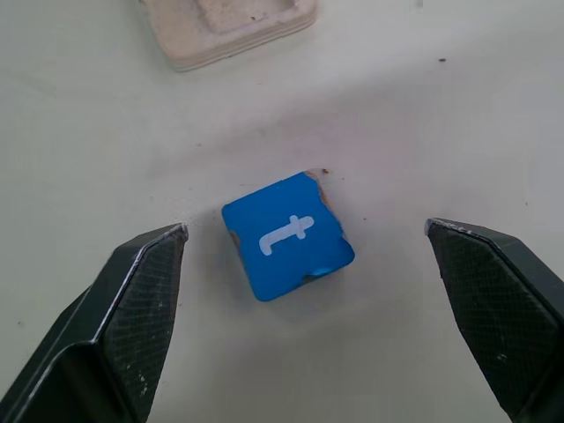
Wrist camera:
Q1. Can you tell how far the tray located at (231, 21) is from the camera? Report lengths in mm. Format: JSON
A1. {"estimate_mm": 144}

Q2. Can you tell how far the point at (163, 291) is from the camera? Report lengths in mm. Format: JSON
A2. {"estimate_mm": 81}

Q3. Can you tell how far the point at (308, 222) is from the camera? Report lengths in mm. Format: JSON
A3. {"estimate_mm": 113}

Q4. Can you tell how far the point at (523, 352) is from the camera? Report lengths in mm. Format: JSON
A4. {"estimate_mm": 64}

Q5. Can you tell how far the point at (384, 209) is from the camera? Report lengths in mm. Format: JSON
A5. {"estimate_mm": 129}

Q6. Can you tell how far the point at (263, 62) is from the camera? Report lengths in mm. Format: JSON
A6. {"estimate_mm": 147}

